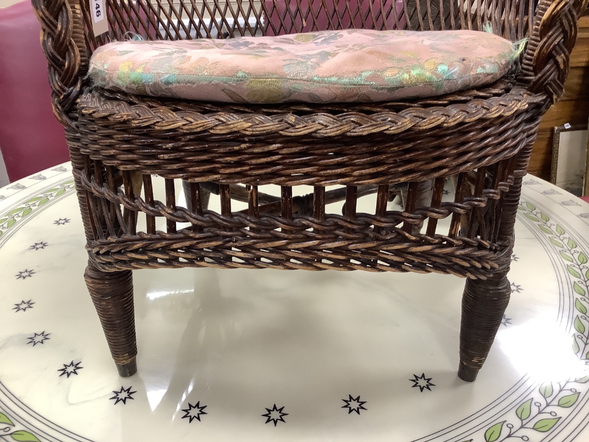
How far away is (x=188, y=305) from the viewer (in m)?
0.87

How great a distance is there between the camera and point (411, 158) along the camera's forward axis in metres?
0.48

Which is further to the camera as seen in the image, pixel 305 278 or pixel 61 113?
pixel 305 278

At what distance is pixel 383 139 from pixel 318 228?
0.41ft

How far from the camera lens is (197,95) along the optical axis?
49cm

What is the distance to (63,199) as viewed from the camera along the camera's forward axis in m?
1.27

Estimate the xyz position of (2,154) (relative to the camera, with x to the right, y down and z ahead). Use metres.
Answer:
(-0.98, -0.22, 1.50)

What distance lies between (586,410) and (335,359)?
1.19ft

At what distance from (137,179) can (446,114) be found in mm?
459

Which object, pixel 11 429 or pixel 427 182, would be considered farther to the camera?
pixel 427 182

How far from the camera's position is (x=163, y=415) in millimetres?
644

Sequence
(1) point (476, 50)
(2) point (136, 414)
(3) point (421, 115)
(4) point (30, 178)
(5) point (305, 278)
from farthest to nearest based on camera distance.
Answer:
(4) point (30, 178), (5) point (305, 278), (2) point (136, 414), (1) point (476, 50), (3) point (421, 115)

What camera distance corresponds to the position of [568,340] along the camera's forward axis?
765 millimetres

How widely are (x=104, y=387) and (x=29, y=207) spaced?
0.73 m

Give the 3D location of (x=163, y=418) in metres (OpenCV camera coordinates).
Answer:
(-0.19, 0.28, 0.64)

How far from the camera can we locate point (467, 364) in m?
0.67

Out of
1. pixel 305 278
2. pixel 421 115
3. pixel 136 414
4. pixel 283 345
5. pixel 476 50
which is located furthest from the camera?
pixel 305 278

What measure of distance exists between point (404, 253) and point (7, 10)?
4.48 ft

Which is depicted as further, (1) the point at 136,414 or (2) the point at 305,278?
(2) the point at 305,278

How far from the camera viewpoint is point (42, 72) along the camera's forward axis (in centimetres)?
131

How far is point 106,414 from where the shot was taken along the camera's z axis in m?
0.65

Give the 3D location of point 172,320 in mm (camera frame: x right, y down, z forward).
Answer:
(-226, 185, 833)

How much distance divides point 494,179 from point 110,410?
61cm
